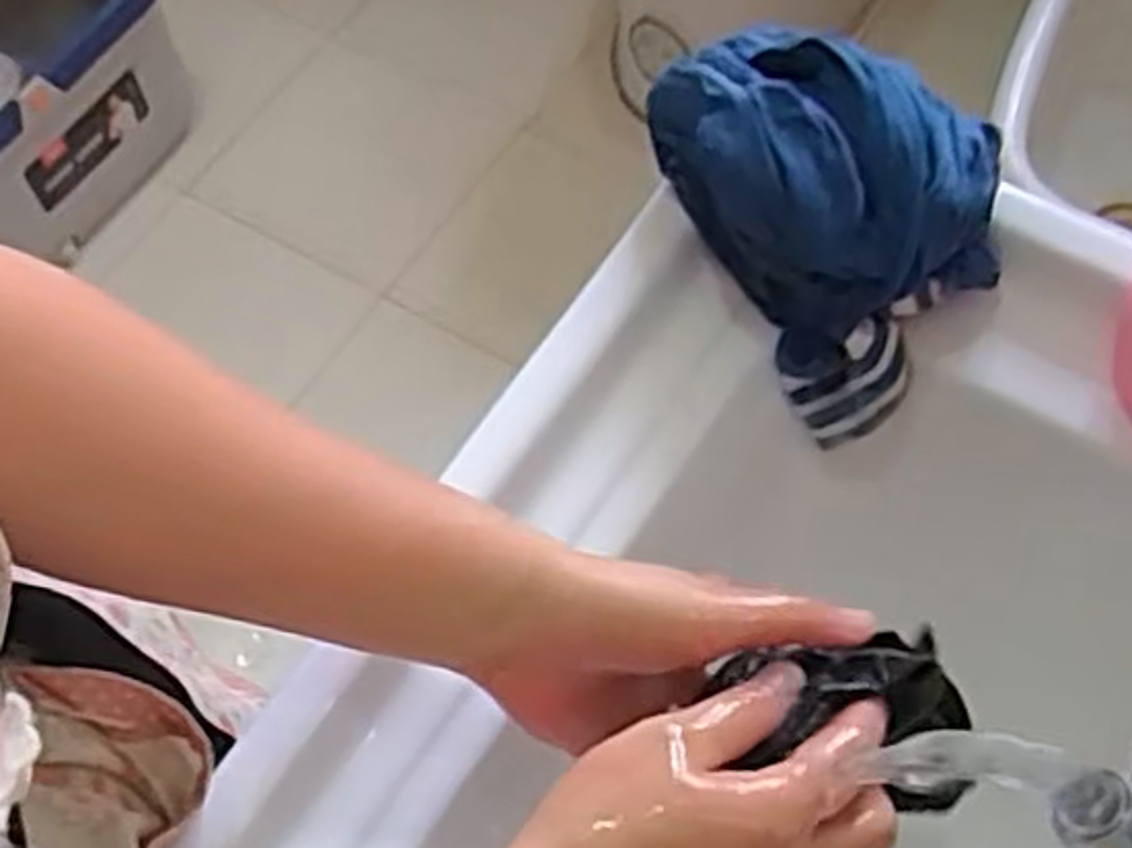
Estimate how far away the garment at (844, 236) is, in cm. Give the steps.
Opposite edges: (680, 56), (883, 420)
Real span ≈ 18.7 cm
Span in pixels = √((883 - 680)² + (420 - 56)²) = 417 px
Focal length ≈ 1280 px
Depth = focal length · real span / span in pixels = 1280 · 18.7 / 417 = 57.4 cm
